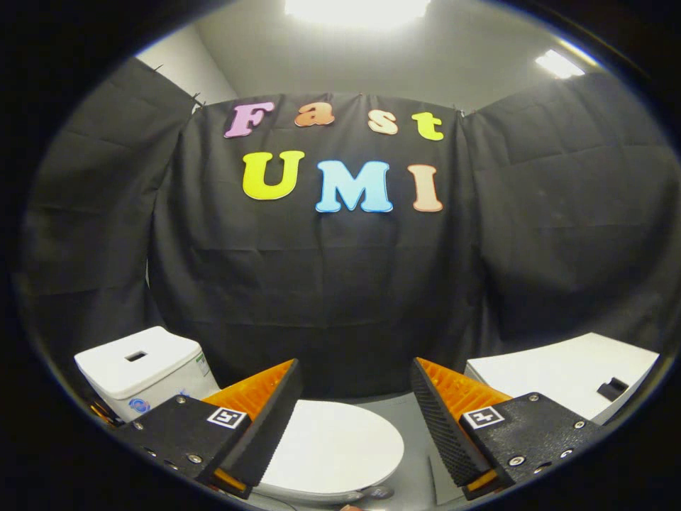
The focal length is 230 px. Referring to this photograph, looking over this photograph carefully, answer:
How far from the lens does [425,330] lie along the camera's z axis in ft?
3.658

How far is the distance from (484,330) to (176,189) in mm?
1814

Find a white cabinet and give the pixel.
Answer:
(562, 372)

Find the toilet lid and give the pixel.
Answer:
(332, 447)

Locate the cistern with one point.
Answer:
[140,365]

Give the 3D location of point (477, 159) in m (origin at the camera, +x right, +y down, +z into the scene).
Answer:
(0.799, -0.681, 1.113)

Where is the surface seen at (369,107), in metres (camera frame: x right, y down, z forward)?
(0.155, -1.121, 1.229)

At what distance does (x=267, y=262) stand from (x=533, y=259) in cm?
118.8

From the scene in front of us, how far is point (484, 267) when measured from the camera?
100.5 centimetres

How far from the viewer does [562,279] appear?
1.839ft

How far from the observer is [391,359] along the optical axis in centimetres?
108.3

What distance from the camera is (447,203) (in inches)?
45.57

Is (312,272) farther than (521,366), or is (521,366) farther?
(312,272)

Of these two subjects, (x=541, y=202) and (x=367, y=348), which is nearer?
(x=541, y=202)

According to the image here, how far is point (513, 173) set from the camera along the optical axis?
852mm

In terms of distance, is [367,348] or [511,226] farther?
[367,348]

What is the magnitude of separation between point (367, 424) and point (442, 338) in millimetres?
919

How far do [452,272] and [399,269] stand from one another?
303 millimetres

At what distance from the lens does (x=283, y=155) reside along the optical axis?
1144 mm

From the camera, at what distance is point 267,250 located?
3.538 ft
